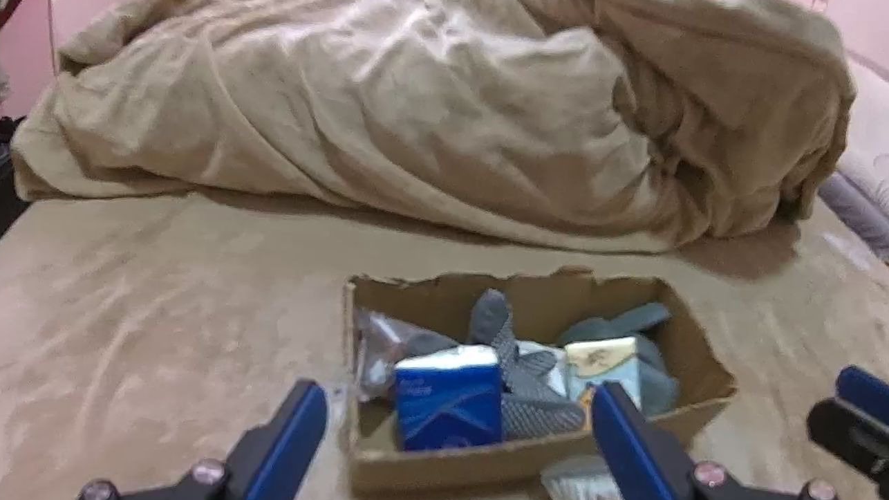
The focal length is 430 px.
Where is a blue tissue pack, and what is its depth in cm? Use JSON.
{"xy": [448, 393], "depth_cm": 21.4}
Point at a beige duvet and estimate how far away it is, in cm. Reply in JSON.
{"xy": [536, 105], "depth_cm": 38.0}
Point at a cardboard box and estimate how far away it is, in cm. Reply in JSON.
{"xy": [548, 305], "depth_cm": 31.1}
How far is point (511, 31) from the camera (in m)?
0.503
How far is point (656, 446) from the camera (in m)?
0.086
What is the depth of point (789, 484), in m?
0.255
